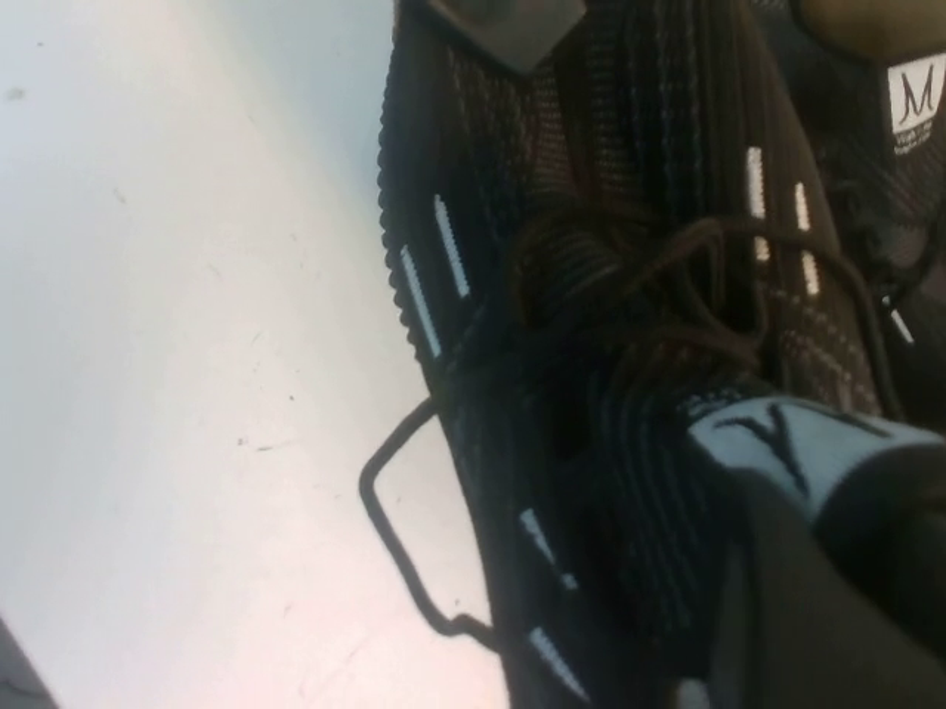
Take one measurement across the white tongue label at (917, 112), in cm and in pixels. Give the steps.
True span ~ 3.6 cm
Edges: (917, 61), (917, 146)
Span in the image = 146 - 61 = 85 px
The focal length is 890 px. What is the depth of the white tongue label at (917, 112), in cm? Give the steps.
Distance = focal length * true span / span in the image = 890 * 3.6 / 85 = 37.7 cm
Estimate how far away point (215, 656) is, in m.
0.393
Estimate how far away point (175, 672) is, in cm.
38.9
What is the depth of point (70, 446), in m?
0.411
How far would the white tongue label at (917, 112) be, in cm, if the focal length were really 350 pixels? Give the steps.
Distance = focal length * true span / span in the image = 350 * 3.6 / 85 = 14.8 cm
